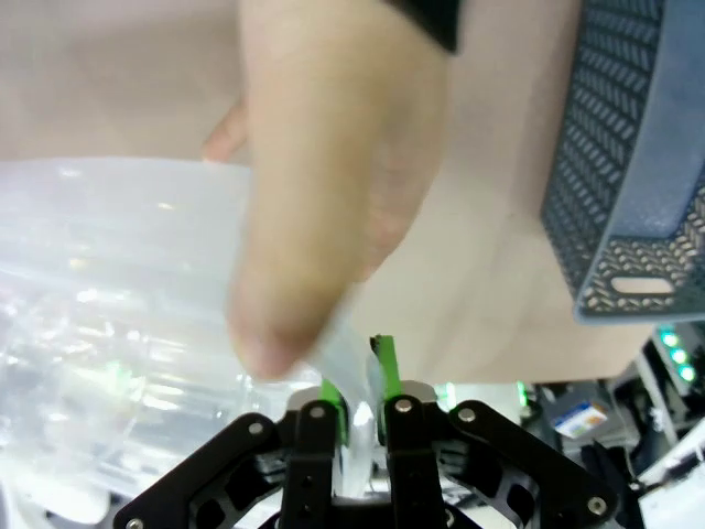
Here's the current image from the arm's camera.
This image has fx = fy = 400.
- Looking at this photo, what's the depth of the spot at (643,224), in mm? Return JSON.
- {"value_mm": 364}
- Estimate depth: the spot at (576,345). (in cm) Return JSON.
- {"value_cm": 50.2}
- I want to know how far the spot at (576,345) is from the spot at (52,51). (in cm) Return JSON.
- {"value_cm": 71.9}
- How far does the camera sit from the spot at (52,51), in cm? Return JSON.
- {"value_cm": 25.6}
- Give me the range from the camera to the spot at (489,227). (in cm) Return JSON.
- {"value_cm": 38.4}
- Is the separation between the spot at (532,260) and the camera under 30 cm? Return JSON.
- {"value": false}
